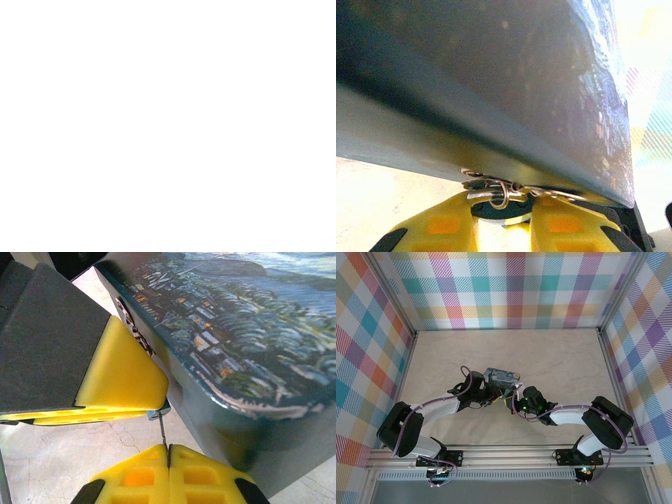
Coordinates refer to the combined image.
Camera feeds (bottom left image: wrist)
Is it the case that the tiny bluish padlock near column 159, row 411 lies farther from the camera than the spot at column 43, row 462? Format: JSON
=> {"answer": false}
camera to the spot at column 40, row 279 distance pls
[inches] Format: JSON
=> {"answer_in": 2.7}
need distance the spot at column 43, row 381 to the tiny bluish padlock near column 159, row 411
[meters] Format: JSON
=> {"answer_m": 0.050}
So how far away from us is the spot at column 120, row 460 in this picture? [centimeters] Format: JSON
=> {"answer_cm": 19.6}
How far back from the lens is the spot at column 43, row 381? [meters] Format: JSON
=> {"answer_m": 0.062}
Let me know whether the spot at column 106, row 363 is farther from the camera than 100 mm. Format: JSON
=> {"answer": false}
